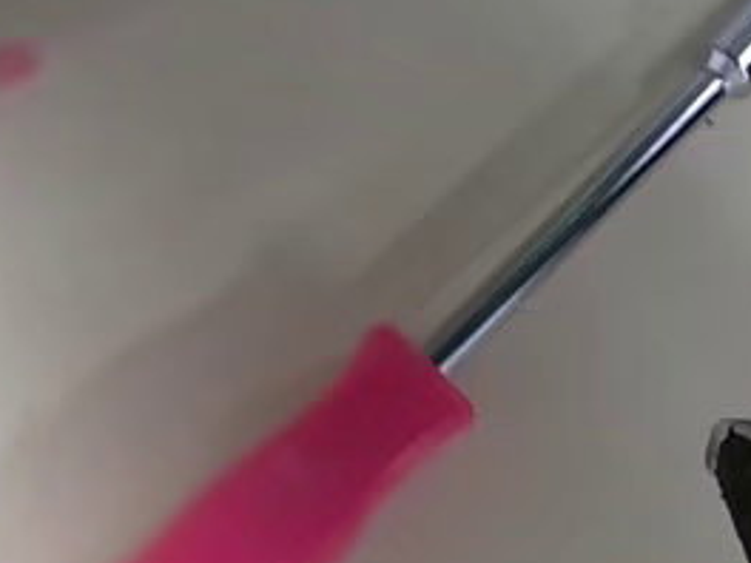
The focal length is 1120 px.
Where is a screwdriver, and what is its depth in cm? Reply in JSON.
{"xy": [257, 541], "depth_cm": 13.8}
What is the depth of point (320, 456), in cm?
13.8
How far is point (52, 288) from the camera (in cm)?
14.4
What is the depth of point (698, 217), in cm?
14.0
